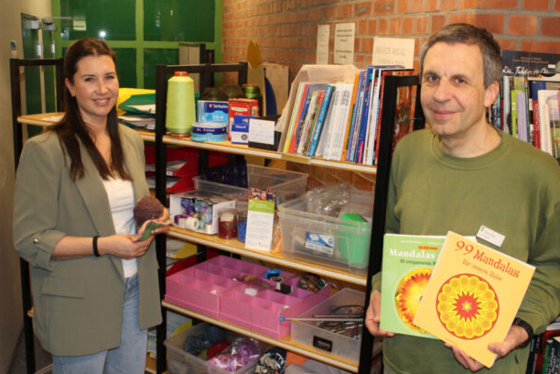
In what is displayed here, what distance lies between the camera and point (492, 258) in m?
1.30

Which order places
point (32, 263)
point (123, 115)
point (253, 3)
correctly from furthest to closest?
point (253, 3) → point (123, 115) → point (32, 263)

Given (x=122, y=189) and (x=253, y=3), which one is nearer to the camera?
(x=122, y=189)

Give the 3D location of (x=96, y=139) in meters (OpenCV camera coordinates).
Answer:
(-0.70, -0.18, 2.01)

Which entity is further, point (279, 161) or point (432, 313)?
point (279, 161)

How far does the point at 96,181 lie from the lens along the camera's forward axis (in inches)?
74.0

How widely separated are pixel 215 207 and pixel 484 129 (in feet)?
4.22

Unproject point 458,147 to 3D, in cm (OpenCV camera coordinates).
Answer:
(47, -10, 138)

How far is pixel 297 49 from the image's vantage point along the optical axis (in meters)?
3.65

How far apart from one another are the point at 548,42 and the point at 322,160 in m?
0.99

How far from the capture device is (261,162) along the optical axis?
3173 millimetres

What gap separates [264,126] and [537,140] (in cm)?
98

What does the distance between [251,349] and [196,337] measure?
320 mm

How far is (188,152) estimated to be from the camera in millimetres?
2824

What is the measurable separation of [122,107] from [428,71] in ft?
5.53

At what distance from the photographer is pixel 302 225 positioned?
209cm

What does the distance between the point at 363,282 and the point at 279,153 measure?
1.93 ft

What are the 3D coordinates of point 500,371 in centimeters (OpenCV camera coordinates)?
(57, 48, 139)

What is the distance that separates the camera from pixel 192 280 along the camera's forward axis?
2.61 m

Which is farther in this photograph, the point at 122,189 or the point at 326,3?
the point at 326,3

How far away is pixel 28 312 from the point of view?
281cm

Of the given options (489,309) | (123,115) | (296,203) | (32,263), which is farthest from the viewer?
(123,115)

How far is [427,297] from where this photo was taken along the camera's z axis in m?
1.39
